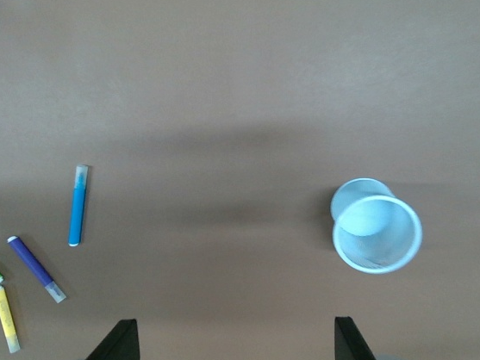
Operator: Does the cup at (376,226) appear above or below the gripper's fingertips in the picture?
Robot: above
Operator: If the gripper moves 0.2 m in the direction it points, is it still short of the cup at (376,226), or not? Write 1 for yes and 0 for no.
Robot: 1
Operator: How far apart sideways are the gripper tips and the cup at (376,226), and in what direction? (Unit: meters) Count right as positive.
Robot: 0.170
